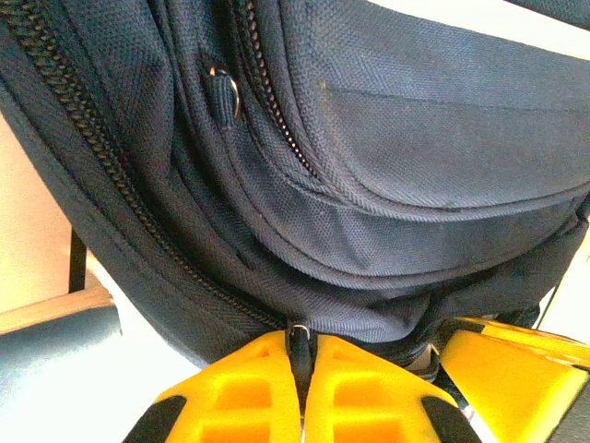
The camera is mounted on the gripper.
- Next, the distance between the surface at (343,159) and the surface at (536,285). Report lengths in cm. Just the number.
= 14.2
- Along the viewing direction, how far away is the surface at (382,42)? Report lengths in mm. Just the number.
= 81
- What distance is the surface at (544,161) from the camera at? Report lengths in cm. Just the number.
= 13.1
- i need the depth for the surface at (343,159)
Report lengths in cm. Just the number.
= 8.0
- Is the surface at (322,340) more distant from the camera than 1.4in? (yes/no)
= Yes.
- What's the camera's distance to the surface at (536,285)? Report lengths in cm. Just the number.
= 16.8
